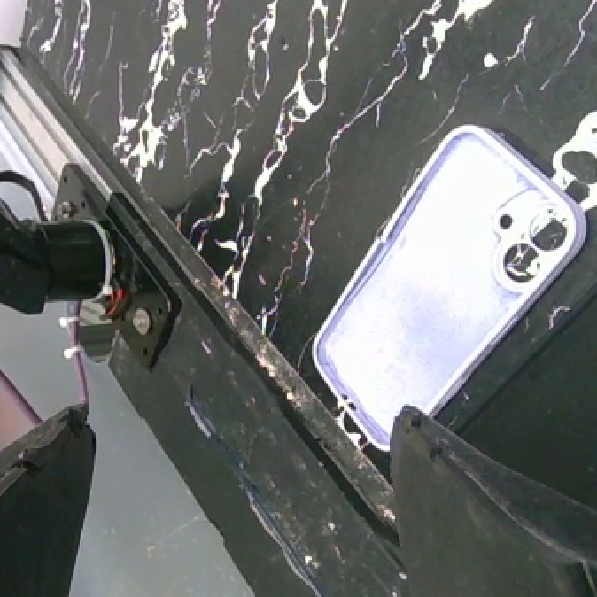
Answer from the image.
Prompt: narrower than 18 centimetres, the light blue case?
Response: yes

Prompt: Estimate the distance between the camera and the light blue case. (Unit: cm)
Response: About 30.0 centimetres.

